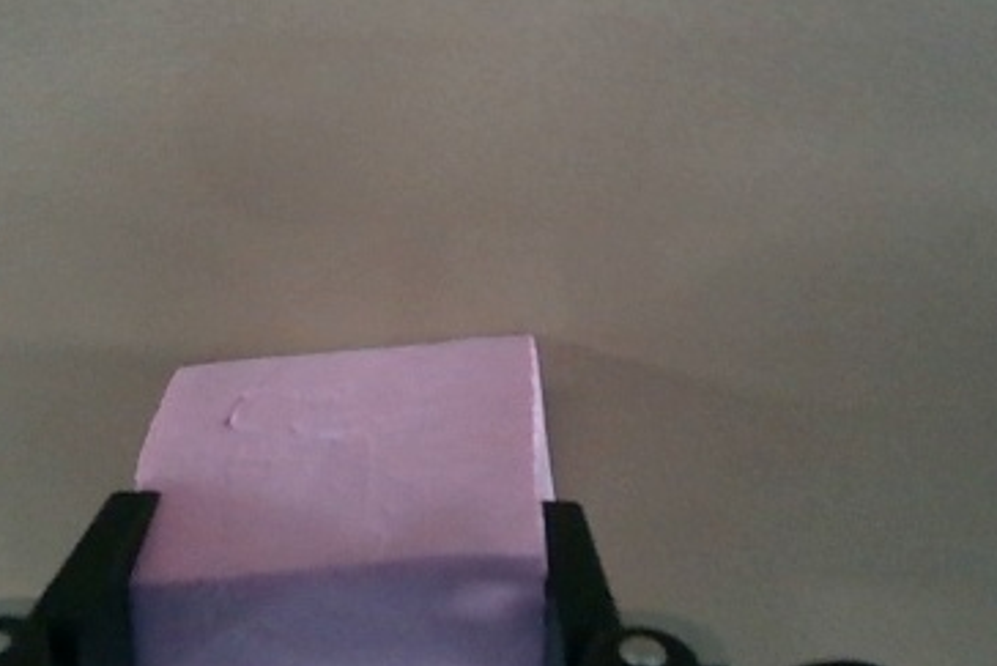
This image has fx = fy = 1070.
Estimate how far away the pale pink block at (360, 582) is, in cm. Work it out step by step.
Real size ≈ 5.2 cm
Edge pixels: (135, 582), (543, 582)
Size in pixels = 543 - 135 = 408 px
Depth = focal length * real size / size in pixels = 1070 * 5.2 / 408 = 13.6 cm
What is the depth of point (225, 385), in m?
0.177
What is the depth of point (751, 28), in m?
0.157
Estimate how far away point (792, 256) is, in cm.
17.1
